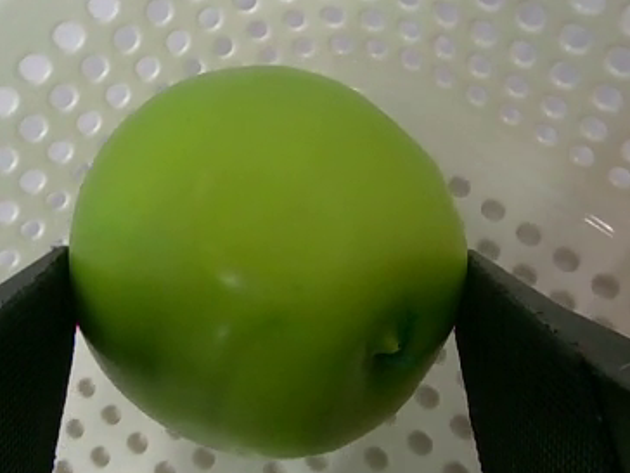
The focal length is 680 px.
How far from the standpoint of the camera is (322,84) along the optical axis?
5.09 inches

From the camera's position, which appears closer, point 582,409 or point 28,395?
point 582,409

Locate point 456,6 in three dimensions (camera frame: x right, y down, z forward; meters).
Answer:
(0.035, -0.059, 0.168)

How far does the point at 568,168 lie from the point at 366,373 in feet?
0.321

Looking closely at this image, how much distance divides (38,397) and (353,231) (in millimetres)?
62

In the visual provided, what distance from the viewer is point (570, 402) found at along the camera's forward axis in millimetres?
92

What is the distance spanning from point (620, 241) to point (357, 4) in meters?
0.097

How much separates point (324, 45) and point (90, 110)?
0.238 feet

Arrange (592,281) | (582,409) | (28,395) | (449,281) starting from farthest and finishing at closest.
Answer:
(592,281), (449,281), (28,395), (582,409)

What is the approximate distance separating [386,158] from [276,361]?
0.041 m

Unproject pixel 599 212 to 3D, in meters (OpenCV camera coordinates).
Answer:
(0.078, -0.008, 0.188)

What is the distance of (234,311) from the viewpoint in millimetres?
112

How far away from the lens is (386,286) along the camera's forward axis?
119 millimetres

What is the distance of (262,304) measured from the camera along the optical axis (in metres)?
0.112

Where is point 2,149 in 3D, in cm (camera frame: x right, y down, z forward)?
(-8.2, -2.3, 17.0)

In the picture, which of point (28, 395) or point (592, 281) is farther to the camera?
point (592, 281)

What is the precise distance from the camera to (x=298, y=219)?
0.113 metres

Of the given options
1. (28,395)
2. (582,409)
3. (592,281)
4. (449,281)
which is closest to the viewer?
(582,409)

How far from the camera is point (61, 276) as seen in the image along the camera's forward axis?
5.01 inches

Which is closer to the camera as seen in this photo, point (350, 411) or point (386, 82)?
point (350, 411)

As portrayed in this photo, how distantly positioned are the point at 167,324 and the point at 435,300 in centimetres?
5.0

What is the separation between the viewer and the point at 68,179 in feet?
0.624

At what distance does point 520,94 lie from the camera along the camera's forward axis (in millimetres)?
180
